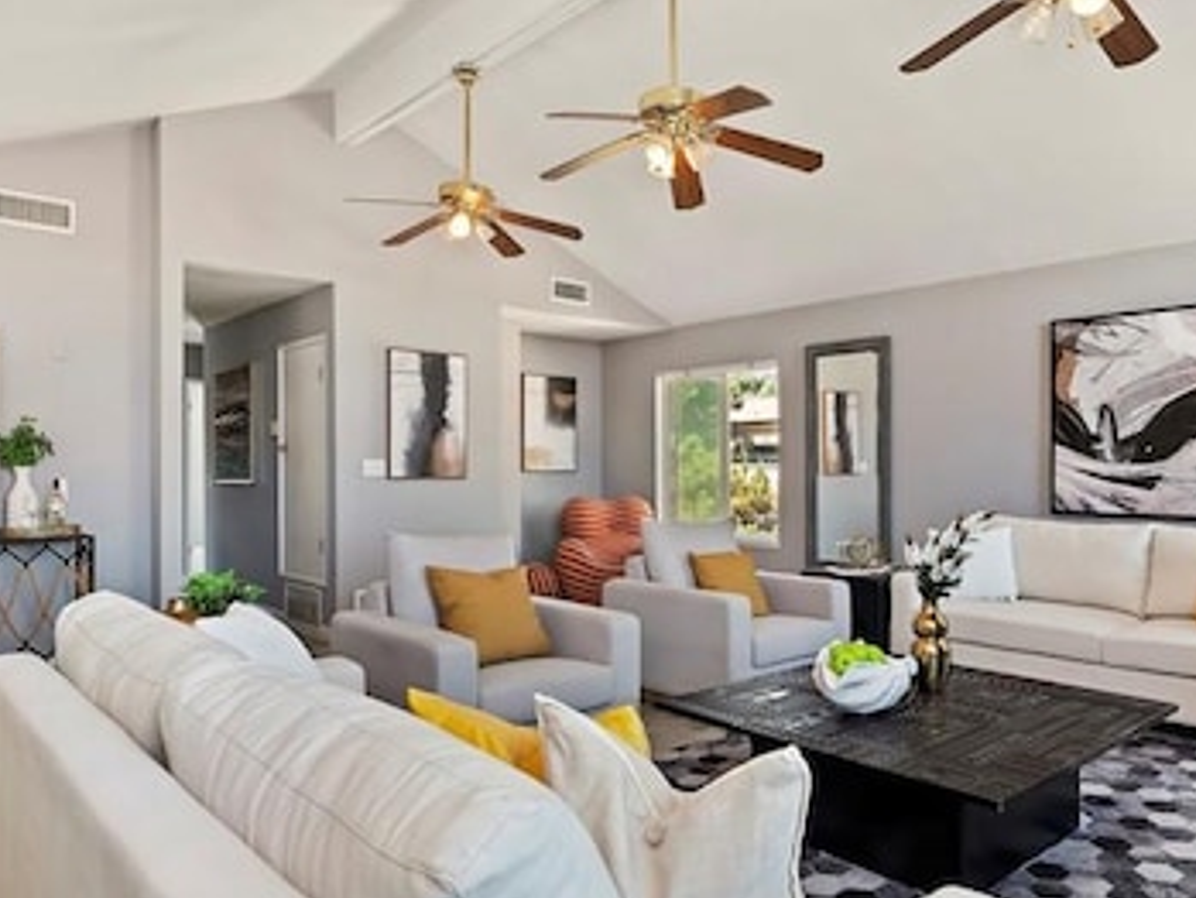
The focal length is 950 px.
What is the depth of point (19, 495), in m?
4.95
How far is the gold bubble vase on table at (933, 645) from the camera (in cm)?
321.9
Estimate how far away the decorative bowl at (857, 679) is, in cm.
289.7
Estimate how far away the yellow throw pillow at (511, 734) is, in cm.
144.5
